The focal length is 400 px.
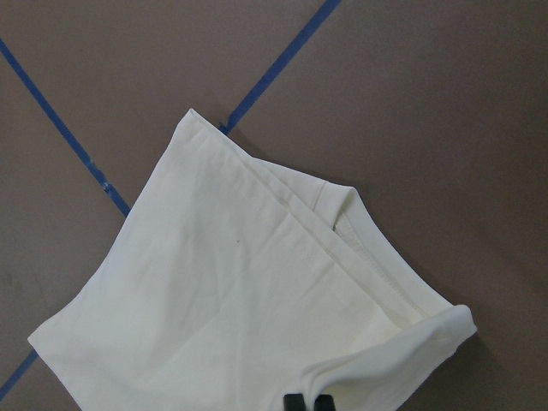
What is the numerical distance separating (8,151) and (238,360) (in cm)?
35.6

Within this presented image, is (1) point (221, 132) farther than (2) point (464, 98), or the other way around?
(1) point (221, 132)

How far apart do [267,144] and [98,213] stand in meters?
0.194

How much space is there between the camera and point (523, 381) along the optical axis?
0.260 metres

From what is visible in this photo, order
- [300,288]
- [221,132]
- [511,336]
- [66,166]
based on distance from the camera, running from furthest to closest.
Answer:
[66,166] → [221,132] → [300,288] → [511,336]

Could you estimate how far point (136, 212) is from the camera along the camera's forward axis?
37.9cm

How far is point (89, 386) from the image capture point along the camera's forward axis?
0.399 meters

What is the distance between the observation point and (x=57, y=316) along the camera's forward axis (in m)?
0.410

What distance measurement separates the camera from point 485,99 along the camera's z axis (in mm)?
272

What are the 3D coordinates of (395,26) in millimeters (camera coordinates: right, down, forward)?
(89, -132, 294)

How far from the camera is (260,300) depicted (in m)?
0.330

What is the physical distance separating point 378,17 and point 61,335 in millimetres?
424

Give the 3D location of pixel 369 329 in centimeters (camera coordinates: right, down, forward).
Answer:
(7.0, 9.3, 29.5)

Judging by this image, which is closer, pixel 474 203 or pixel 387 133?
pixel 474 203

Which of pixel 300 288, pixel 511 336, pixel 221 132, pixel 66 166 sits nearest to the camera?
pixel 511 336

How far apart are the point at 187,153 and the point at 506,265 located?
0.874 feet

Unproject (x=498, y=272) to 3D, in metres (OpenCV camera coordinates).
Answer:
(0.151, 0.046, 0.267)

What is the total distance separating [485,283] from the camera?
270 mm

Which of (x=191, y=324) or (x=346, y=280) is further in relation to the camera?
(x=191, y=324)

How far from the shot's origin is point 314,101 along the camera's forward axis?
1.036 ft

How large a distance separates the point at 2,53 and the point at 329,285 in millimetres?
458

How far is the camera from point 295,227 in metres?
0.319

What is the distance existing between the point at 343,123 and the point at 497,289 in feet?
0.524
